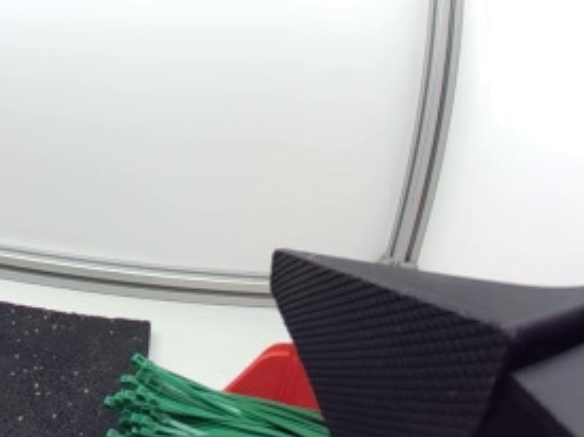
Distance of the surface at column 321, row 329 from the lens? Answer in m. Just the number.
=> 0.101
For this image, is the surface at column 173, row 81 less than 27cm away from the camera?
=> No.
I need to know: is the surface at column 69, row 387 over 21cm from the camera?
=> Yes.
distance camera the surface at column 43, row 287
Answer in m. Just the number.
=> 0.601
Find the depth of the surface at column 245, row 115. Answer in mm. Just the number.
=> 642
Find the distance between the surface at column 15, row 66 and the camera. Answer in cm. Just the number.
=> 53.9
